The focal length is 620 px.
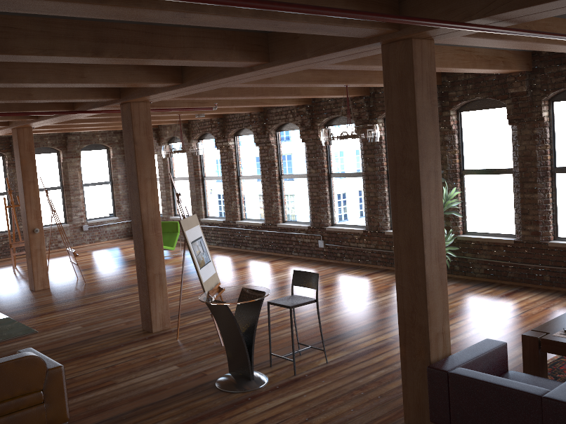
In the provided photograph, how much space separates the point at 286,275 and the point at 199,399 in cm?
551

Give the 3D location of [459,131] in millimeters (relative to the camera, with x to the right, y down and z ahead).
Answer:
(2819, -1294, 10081)

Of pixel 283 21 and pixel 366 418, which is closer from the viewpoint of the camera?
pixel 283 21

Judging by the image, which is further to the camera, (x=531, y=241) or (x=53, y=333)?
(x=531, y=241)

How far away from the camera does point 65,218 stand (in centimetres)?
1699

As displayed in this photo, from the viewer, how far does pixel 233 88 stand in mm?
9051

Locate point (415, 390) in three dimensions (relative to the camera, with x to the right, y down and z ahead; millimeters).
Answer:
(1060, 1438, 5078)

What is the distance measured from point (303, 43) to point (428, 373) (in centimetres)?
288

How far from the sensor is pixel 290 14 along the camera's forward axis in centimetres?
385

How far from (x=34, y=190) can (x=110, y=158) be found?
643cm

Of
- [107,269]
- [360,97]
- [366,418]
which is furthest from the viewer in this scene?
[107,269]

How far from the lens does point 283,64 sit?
18.3ft

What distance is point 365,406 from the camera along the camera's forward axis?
18.3 ft

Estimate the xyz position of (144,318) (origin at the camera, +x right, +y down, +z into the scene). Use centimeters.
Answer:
(-189, 145, 840)

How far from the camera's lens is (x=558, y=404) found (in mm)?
4081

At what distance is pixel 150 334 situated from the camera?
8.23 m

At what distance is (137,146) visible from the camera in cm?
804

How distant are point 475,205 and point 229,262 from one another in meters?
5.29

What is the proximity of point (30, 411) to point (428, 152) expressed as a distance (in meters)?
3.98

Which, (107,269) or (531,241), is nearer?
(531,241)

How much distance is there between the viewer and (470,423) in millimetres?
4594

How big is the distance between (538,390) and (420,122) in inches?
80.9

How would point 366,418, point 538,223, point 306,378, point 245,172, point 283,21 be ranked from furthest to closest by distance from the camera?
point 245,172 > point 538,223 > point 306,378 > point 366,418 > point 283,21
